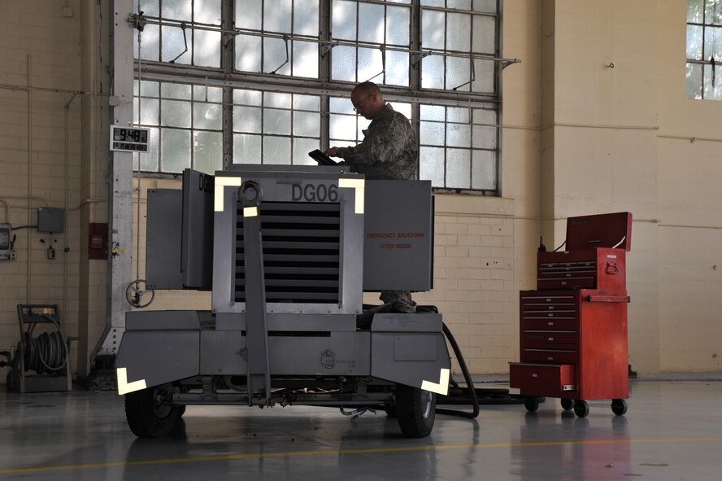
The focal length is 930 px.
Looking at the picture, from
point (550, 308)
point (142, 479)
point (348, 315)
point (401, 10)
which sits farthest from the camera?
point (401, 10)

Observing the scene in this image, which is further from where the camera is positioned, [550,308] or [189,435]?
[550,308]

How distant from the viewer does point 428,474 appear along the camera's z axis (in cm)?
453

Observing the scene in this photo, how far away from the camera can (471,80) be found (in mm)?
14016

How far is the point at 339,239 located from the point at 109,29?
23.0 ft

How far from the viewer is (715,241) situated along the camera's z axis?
584 inches

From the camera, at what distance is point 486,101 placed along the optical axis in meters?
14.1

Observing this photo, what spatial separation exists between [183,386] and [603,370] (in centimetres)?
397

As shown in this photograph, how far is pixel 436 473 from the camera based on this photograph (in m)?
4.58

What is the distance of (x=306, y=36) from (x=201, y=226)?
8226 mm

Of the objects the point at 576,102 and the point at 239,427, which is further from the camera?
the point at 576,102

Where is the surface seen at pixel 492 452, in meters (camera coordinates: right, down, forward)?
(0.76, 1.23, 5.41)

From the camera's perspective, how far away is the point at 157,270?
5.64 m

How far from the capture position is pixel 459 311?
1362 cm

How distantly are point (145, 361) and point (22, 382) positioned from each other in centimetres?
611

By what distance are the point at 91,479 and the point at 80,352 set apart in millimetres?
8146

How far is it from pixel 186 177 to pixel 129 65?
20.7ft

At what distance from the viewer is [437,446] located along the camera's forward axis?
5.63 m

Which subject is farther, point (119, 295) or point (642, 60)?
point (642, 60)

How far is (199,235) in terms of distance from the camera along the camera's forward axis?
5.55 m

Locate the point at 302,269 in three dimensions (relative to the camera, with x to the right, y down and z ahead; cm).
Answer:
(-34, 17, 545)

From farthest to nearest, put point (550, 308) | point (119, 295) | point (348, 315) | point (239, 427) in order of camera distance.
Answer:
1. point (119, 295)
2. point (550, 308)
3. point (239, 427)
4. point (348, 315)

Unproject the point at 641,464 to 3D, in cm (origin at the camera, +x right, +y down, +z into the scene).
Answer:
(152, 121, 503)
